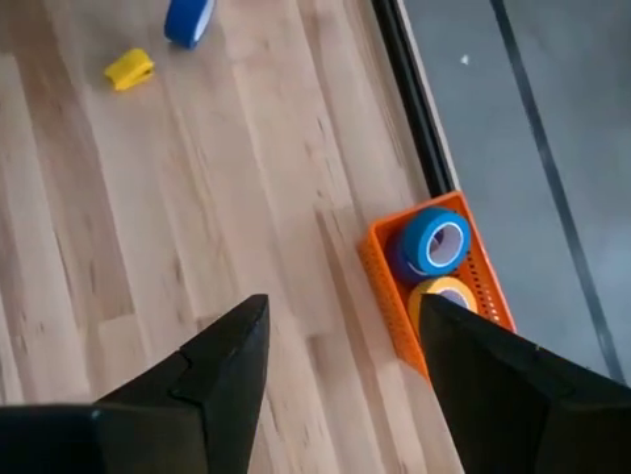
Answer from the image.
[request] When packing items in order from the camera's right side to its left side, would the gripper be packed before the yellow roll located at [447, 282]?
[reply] No
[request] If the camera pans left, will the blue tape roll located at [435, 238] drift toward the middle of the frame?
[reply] No
